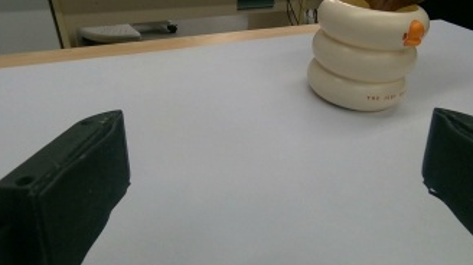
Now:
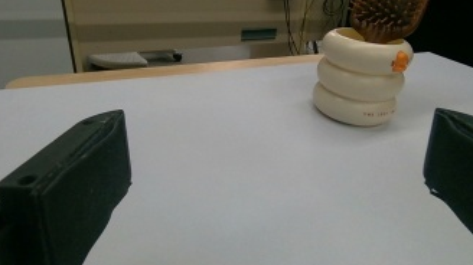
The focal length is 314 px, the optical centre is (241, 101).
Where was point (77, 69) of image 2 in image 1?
[63, 45]
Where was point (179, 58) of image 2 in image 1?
[174, 29]
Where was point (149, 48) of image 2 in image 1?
[140, 19]
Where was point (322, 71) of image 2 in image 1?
[318, 46]
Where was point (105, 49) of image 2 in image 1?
[93, 22]
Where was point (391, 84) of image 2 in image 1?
[401, 61]
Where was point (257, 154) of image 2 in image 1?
[237, 151]
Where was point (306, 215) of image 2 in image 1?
[293, 234]
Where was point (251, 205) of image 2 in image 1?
[224, 221]
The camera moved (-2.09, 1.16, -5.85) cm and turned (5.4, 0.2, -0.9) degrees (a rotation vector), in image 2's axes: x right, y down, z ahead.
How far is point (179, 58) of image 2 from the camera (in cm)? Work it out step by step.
Same point in image 1: (174, 29)
Lens distortion: small
Without the rotation = (174, 29) rotated by (-5.4, -0.2, 0.9) degrees = (175, 59)
Parallax in x = 175 - 179 = -4 px, too small to triangulate
Depth by eye ≈ 214.2 cm
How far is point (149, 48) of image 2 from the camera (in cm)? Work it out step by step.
Same point in image 1: (140, 19)
Lens distortion: small
Without the rotation = (140, 19) rotated by (-5.4, -0.2, 0.9) degrees = (142, 48)
Parallax in x = 142 - 149 = -7 px, too small to triangulate
Depth by eye ≈ 149.2 cm
